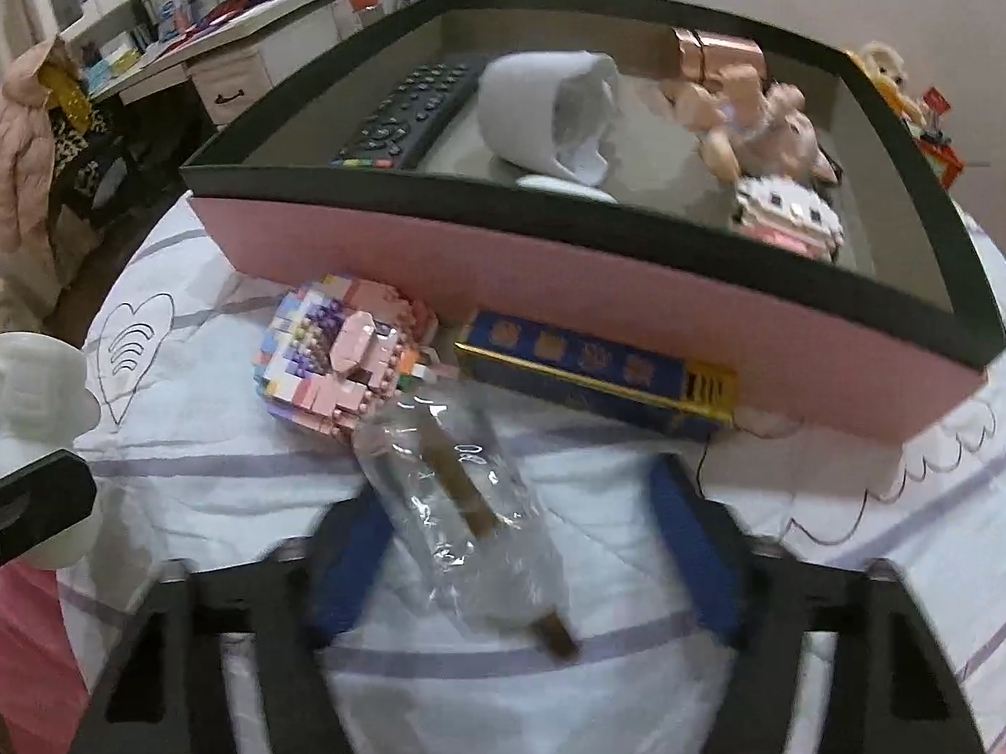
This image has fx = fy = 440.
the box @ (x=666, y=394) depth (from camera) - 0.111 metres.
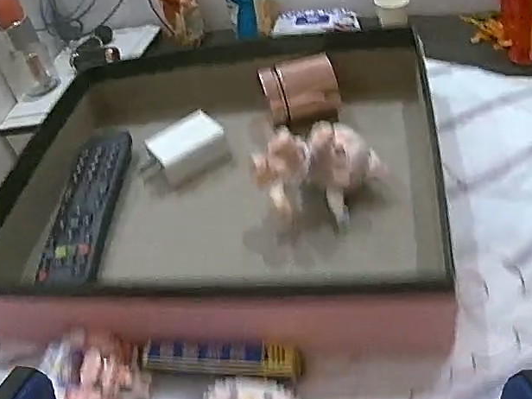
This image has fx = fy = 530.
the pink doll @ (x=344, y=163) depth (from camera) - 0.308 metres.
